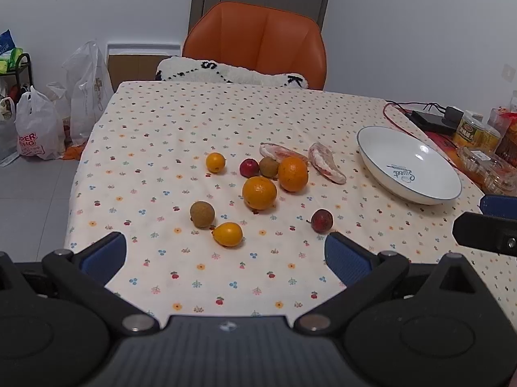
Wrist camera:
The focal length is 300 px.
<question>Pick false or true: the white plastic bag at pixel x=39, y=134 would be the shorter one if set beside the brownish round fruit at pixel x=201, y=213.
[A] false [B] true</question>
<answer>A</answer>
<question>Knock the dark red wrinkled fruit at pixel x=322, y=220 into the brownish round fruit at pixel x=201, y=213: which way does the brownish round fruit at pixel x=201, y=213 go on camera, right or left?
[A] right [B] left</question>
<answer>B</answer>
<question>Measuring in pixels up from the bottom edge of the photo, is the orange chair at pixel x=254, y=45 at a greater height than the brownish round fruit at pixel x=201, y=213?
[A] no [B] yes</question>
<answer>B</answer>
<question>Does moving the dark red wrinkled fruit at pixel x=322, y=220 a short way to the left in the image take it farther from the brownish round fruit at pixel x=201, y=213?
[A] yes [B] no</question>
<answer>B</answer>
